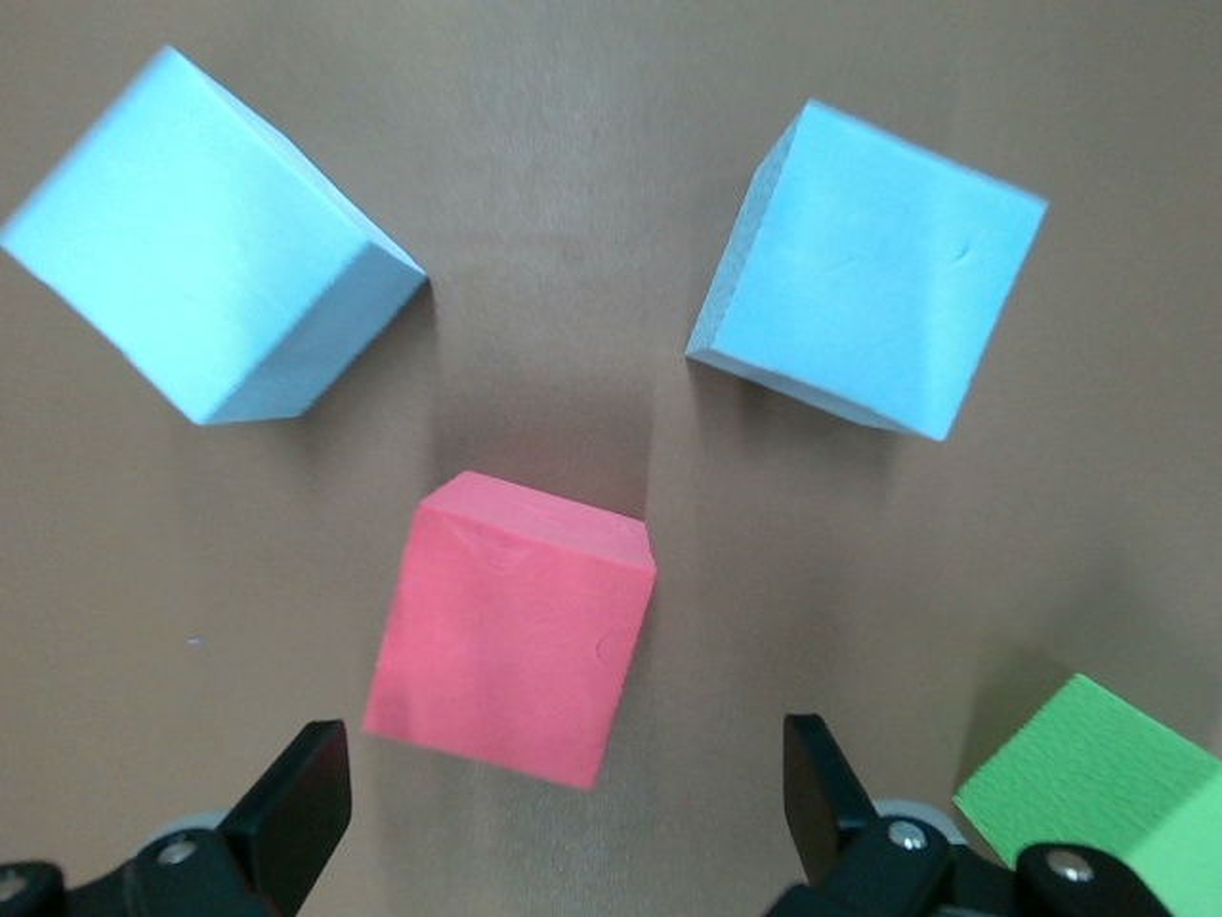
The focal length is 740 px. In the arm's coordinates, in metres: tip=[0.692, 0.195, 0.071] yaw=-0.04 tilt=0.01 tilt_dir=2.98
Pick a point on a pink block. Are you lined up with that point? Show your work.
Pink block: at (512, 650)
Going straight down, the gripper lands at: (571, 696)
Gap right in the picture ≈ -0.013 m
Gap up in the picture ≈ 0.011 m
Picture right, in the arm's axes = (cos(yaw), sin(yaw)) = (cos(-0.04), sin(-0.04)) = (0.999, -0.040)
Picture up, in the arm's axes = (-sin(yaw), cos(yaw)) = (0.040, 0.999)
Move = gap right × picture right + gap up × picture up = -0.013 × (0.999, -0.040) + 0.011 × (0.040, 0.999) = (-0.013, 0.012) m
Goal = tip + move = (0.692, 0.195) + (-0.013, 0.012) = (0.679, 0.207) m
Length of the move = √((-0.013)² + 0.012²) = 0.018 m
Lined up (within 0.02 m)? 0.018 < 0.02, so yes
